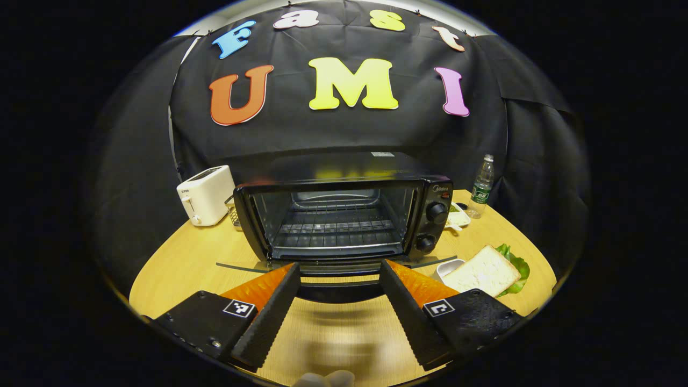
<question>Which one is deeper in the image, the surface at (215, 171) or the small white dish at (447, 267)?</question>
<answer>the surface at (215, 171)</answer>
<question>For the surface at (327, 244) and the surface at (205, 218), whose distance to the camera is larger?</question>
<answer>the surface at (205, 218)</answer>
<question>What's the distance from my viewpoint to the surface at (295, 80)? No need to be exact.</question>
<answer>0.49 metres</answer>
<question>What is the depth value of the surface at (253, 86)? No need to be exact.</question>
<answer>0.47 metres</answer>
<question>Given the surface at (446, 128) and the white toaster at (207, 194), return the one farther from the camera.</question>
<answer>the surface at (446, 128)</answer>
<question>Distance of the surface at (404, 185) from the lens? No need to be exact.</question>
<answer>0.23 metres</answer>
